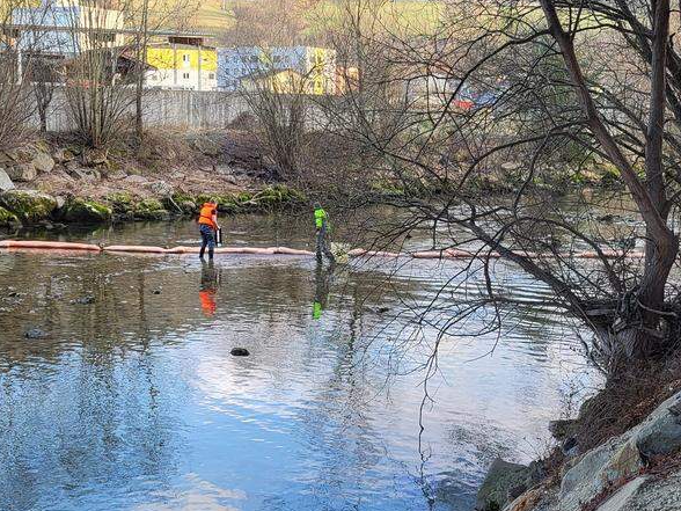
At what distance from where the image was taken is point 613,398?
10.4 meters

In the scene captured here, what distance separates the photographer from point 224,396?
1520cm

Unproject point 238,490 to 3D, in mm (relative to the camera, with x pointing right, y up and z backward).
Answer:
(-1194, -2738, -11579)

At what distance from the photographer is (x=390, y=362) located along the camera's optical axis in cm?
1791

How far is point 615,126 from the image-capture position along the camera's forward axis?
12357 millimetres

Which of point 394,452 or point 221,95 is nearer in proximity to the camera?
point 394,452

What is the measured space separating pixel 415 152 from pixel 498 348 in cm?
627

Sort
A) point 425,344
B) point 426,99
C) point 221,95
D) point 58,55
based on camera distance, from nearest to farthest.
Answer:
point 426,99, point 425,344, point 58,55, point 221,95

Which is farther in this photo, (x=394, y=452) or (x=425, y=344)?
(x=425, y=344)

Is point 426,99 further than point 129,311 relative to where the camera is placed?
No

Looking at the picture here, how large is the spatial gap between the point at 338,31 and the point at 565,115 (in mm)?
25761

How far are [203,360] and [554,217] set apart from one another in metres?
7.65

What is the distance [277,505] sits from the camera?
11.2m

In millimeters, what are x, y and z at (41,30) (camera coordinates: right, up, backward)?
(-12642, 9472, -42570)

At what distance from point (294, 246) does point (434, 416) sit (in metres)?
18.7

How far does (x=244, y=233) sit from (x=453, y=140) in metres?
24.4

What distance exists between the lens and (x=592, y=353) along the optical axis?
12.3 m

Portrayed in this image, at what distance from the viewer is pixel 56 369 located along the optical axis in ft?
53.7

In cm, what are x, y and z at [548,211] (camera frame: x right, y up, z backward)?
(261, 55, -1272)

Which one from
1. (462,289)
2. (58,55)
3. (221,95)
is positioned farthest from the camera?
(221,95)

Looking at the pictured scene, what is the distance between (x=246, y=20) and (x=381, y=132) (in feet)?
151

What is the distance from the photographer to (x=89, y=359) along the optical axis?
1707 cm

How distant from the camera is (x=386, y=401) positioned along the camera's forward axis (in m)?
15.4
